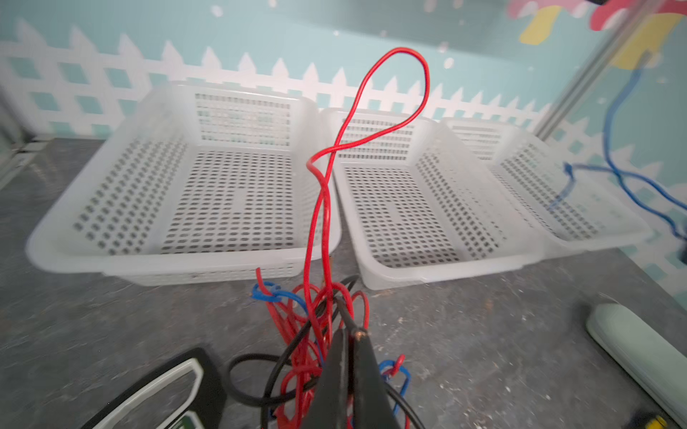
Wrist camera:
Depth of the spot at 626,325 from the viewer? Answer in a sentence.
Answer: In camera coordinates, the spot at 626,325 has a depth of 34.4 centimeters.
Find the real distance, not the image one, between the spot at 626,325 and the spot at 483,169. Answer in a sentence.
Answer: The estimated distance from the spot at 483,169 to the spot at 626,325 is 28.4 centimeters.
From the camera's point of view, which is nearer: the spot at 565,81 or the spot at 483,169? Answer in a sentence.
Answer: Of the two, the spot at 565,81 and the spot at 483,169, the one nearest the camera is the spot at 483,169.
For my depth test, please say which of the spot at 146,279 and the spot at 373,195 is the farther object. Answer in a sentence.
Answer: Seen from the camera, of the spot at 146,279 and the spot at 373,195 the further one is the spot at 373,195.
